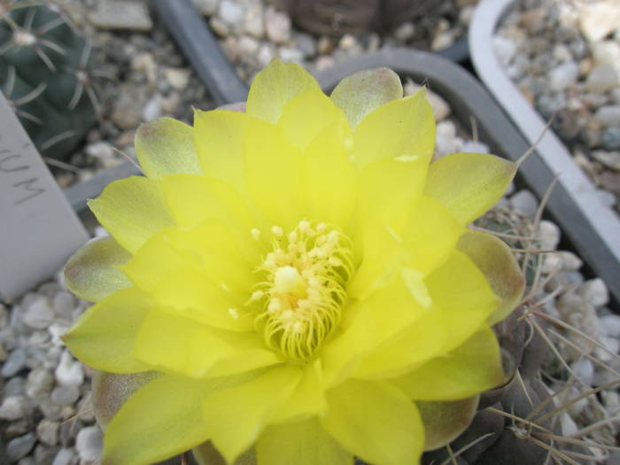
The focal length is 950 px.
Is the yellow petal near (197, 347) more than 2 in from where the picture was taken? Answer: Yes
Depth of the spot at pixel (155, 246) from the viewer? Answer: 12.2 cm
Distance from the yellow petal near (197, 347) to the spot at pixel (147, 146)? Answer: 3.2 cm
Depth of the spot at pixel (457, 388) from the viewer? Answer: 11.7 cm
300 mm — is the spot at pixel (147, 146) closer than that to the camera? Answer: Yes
